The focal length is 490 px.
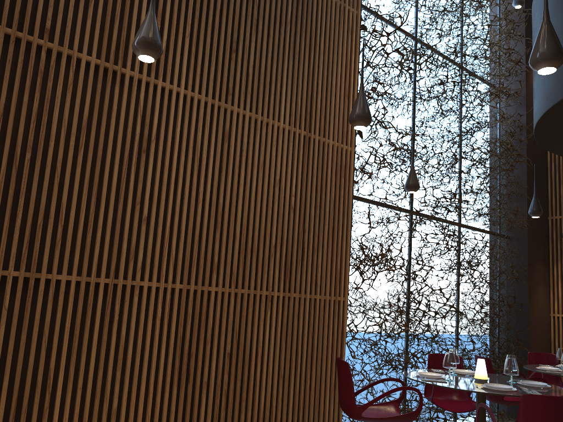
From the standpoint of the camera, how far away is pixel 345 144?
6217 mm

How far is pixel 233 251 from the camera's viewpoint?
5.10m

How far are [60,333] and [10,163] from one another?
1427mm

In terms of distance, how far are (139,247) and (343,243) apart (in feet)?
8.61

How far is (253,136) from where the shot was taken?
539 cm

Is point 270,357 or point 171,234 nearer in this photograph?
point 171,234

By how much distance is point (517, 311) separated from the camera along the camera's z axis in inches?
352

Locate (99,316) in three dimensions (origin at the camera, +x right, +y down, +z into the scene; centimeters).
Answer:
(-155, 79, 415)

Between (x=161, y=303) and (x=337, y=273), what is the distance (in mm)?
2311

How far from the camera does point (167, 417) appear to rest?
14.8 feet

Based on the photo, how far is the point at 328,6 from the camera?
624 centimetres

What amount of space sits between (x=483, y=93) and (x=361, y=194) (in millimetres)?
3467

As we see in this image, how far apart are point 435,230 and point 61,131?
5.69m

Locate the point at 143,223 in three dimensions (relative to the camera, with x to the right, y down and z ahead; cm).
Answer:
(-127, 0, 446)

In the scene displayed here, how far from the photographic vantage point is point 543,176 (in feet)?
32.3

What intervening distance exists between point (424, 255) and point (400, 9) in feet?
12.6

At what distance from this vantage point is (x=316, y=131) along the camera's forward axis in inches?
233

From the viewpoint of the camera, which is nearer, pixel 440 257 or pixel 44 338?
pixel 44 338

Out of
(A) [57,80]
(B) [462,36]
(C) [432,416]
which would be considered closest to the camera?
(A) [57,80]

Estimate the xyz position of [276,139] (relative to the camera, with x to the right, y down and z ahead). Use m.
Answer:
(-0.06, -0.95, 5.52)

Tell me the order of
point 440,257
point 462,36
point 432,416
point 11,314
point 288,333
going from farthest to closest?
point 462,36 → point 440,257 → point 432,416 → point 288,333 → point 11,314

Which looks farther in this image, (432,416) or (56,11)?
(432,416)

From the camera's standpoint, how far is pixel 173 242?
15.2 feet
